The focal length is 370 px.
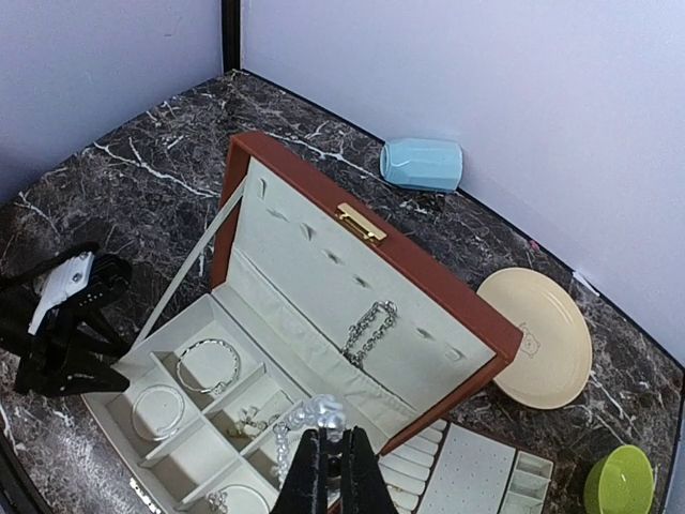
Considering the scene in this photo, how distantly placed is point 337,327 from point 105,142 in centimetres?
54.3

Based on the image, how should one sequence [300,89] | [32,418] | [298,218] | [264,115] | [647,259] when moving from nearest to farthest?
[298,218] → [32,418] → [647,259] → [264,115] → [300,89]

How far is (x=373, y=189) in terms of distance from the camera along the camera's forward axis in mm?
550

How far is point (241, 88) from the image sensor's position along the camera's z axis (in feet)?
2.212

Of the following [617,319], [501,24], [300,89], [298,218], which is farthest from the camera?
[300,89]

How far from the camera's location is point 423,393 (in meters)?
0.252

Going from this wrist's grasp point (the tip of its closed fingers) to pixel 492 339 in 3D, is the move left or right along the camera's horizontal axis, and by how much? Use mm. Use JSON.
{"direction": "right", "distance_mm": 89}

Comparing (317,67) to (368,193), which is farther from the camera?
(317,67)

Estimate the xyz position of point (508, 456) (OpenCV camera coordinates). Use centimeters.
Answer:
(19.2, 21.7, 32.9)

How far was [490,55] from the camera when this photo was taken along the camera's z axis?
42.6 centimetres

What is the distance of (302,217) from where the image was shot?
25.6 centimetres

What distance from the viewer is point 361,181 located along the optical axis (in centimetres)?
55.6

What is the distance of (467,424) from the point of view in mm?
366

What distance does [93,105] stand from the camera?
0.546 metres

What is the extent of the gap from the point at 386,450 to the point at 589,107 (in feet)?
1.572

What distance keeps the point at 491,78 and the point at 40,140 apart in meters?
0.750

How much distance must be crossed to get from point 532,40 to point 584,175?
0.677 feet

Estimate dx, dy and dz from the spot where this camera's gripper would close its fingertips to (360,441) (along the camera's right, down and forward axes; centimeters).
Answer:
(0.6, -0.6, -1.1)

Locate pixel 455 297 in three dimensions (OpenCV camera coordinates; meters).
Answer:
(0.070, 0.023, 0.202)

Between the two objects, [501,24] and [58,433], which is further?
[501,24]

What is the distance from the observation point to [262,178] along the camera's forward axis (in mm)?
265

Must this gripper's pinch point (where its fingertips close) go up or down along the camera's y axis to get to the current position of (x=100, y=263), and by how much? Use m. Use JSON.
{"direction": "up", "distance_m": 0.048}

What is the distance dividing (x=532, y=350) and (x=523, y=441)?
0.122 m

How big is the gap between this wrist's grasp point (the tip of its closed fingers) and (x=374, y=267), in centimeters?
14.9

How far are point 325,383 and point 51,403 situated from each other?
1.020ft

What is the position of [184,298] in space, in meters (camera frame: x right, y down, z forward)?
(-0.174, 0.047, 0.406)

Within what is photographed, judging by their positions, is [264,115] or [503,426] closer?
[503,426]
